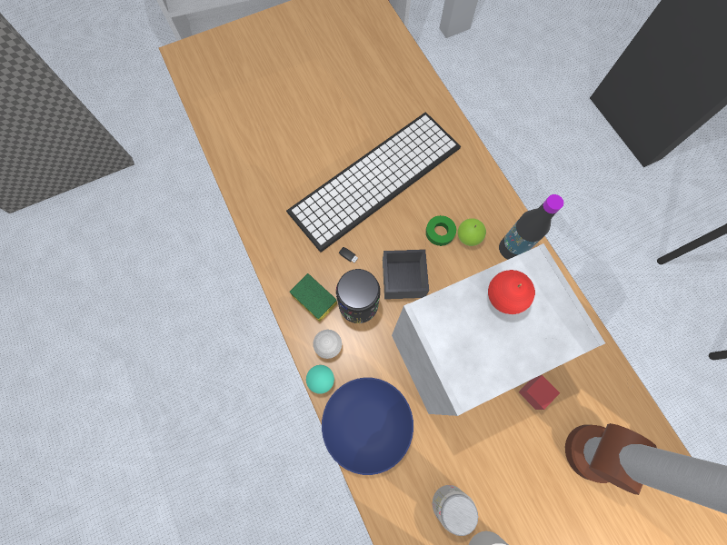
What's the depth of the sponge at (313, 297) in this frame?
It's 90.8cm away.
Depth estimate for the ball at (320, 379), please.
83.5cm, roughly.
Report the depth difference of the point at (405, 412) with respect to the point at (452, 506).
11.3cm more distance.
distance from camera to the jar at (358, 295)?
The depth is 81.0cm.
